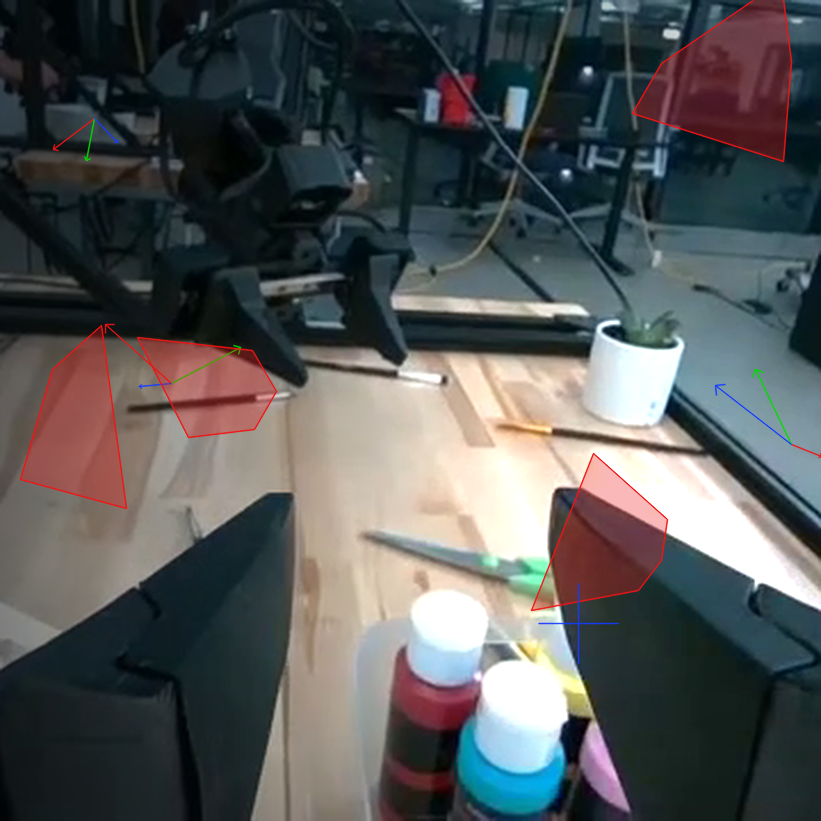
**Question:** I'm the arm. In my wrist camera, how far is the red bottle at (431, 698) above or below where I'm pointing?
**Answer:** 0.127m down.

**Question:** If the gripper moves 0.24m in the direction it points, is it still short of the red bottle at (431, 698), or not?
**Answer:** Nope.

